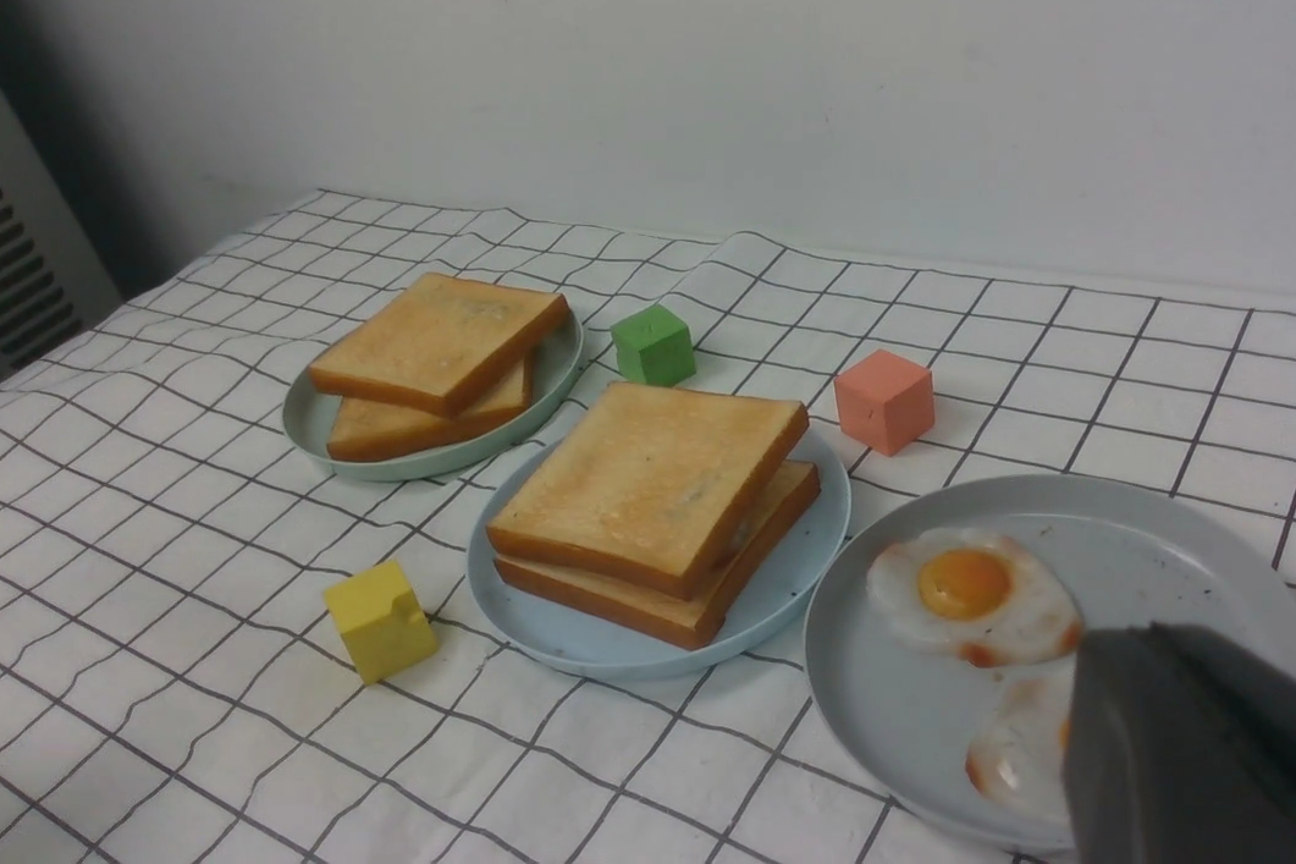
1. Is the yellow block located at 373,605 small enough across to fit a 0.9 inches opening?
nope
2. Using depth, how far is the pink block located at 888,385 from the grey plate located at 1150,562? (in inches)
6.0 inches
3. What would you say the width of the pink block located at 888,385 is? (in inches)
2.1 inches
